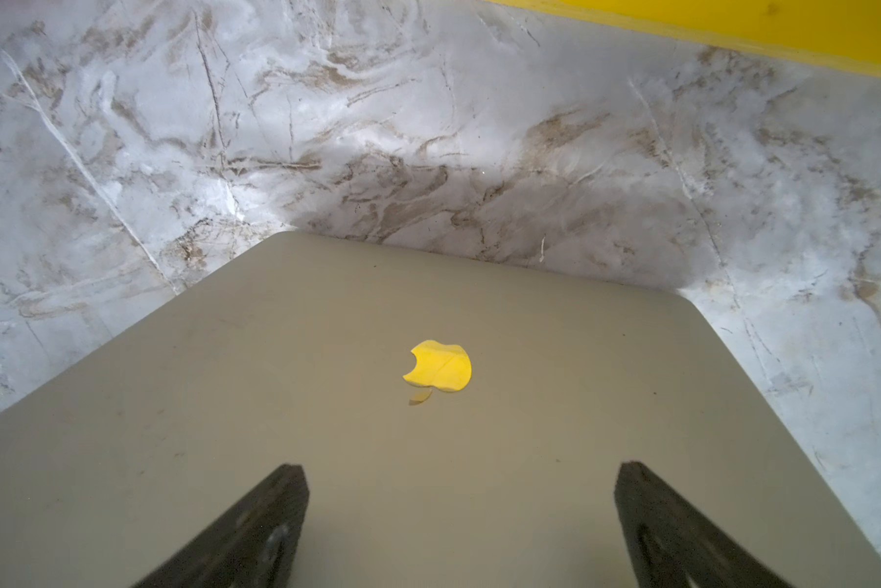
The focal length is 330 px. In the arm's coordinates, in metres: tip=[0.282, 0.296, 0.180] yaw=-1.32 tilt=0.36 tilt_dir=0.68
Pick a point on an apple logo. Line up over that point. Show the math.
Apple logo: at (439, 366)
Where the gripper would land: (475, 433)
Error right in the picture ~ -0.020 m
Error up in the picture ~ 0.012 m
Picture right, in the arm's axes = (cos(yaw), sin(yaw)) = (cos(-1.32), sin(-1.32)) = (0.248, -0.969)
Picture up, in the arm's axes = (-sin(yaw), cos(yaw)) = (0.969, 0.248)
Move = error right * picture right + error up * picture up = -0.020 * (0.248, -0.969) + 0.012 * (0.969, 0.248) = (0.007, 0.022) m
New position = tip + move = (0.282, 0.296) + (0.007, 0.022) = (0.289, 0.318) m
Length of the move = sqrt(0.007**2 + 0.022**2) = 0.023 m
Lined up before the move (within 0.02 m)? 0.023 >= 0.02, so no
